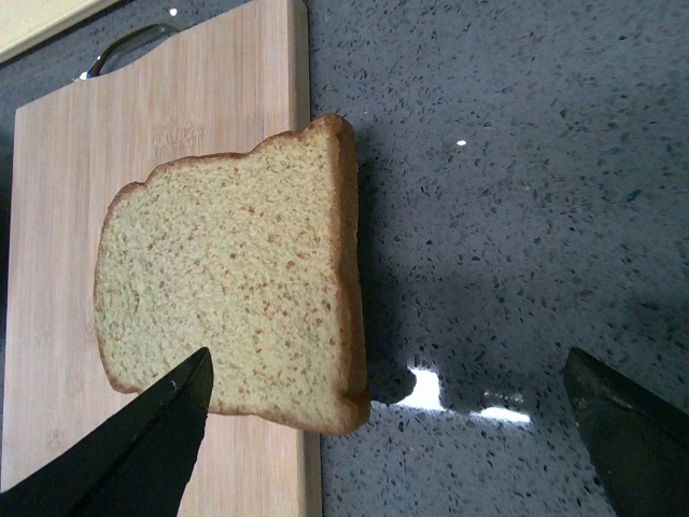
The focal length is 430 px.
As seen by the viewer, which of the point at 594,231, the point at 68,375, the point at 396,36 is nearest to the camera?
the point at 594,231

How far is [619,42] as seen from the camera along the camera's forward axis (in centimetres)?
14.2

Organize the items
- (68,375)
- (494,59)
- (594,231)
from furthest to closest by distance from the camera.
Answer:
(68,375), (494,59), (594,231)

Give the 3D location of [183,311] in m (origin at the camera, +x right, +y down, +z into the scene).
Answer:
(-0.070, 0.021, 0.184)

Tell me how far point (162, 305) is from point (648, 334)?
18.5 cm

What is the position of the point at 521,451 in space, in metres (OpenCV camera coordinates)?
(0.061, 0.065, 0.146)

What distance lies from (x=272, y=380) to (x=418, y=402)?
2.21 inches

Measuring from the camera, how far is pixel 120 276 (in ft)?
0.68

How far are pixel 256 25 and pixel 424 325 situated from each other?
0.518 feet

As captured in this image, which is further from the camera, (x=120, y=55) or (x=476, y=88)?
(x=120, y=55)

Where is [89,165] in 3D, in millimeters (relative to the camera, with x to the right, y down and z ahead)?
(-153, -59, 255)

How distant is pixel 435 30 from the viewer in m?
0.17

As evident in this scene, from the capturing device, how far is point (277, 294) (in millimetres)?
163

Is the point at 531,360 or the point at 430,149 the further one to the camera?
the point at 430,149

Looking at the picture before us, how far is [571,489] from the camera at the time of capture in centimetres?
13.8

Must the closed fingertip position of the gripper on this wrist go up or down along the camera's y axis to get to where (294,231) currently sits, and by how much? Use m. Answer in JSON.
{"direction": "up", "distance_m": 0.035}

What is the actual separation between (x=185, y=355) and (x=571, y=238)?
0.513 feet

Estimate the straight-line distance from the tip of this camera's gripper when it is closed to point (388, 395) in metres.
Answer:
0.08

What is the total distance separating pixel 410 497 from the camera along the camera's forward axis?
164mm

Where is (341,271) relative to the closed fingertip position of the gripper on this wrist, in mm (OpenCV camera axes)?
(-9, -20, 53)

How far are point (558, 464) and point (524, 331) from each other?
0.04 m

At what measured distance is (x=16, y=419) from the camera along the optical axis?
0.901 feet

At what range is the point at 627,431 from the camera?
0.08 metres

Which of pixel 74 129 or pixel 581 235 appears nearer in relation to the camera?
pixel 581 235

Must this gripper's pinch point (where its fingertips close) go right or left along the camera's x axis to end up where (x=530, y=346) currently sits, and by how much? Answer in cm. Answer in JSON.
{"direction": "right", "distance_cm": 5.6}

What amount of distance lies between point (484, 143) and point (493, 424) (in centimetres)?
10.2

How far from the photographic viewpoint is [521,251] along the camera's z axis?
0.15 meters
